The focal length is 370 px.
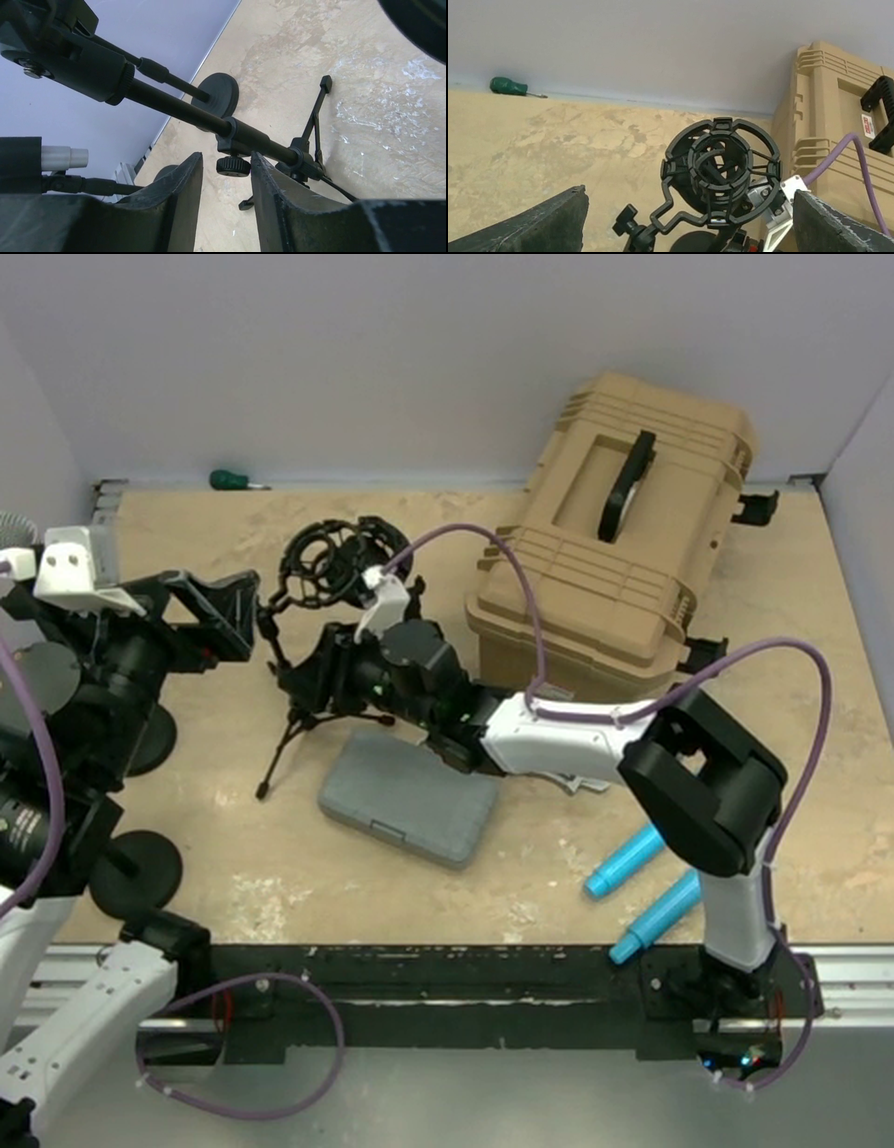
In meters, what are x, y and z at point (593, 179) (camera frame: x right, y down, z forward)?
(-0.125, 0.088, 0.610)

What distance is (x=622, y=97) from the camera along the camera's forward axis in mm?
773

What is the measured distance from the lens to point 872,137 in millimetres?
548

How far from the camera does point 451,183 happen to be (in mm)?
549

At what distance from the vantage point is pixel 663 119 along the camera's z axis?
2.463ft

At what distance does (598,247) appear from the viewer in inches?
20.92

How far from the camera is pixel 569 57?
2.284ft

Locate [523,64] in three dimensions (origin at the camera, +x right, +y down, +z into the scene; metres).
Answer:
(-0.263, -0.112, 0.695)

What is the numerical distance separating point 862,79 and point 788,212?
1.502 ft

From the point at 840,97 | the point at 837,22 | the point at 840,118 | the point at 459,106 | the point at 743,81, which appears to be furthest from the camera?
the point at 743,81

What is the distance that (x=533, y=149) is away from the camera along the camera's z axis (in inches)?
24.53

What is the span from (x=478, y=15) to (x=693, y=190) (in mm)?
512

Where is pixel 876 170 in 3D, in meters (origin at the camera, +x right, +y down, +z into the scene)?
(0.278, 0.060, 0.464)

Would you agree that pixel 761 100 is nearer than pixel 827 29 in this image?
No

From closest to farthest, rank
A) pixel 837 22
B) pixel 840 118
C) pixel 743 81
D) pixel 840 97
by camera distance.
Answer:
pixel 840 118 < pixel 840 97 < pixel 837 22 < pixel 743 81

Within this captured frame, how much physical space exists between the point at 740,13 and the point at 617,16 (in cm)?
22.1

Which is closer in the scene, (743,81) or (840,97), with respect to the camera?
(840,97)

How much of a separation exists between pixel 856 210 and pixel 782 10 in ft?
1.35

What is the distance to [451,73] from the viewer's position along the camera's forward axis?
69.0cm

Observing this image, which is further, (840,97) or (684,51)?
(684,51)

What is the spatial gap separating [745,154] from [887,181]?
27.6 centimetres

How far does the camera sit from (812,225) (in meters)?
0.12

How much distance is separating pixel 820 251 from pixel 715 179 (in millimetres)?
183
